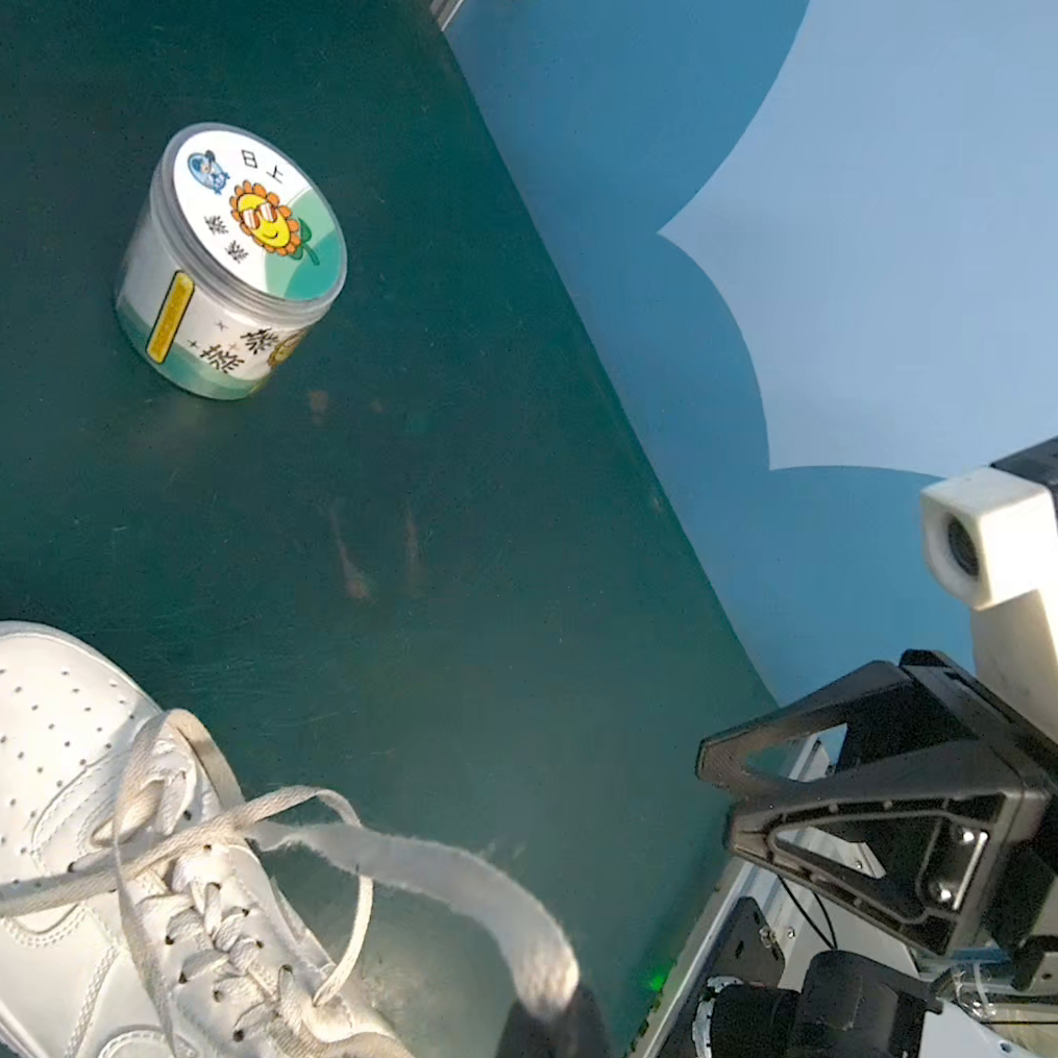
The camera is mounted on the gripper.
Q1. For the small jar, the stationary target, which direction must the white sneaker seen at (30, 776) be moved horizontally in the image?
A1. Right

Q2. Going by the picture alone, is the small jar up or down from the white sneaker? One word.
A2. Up

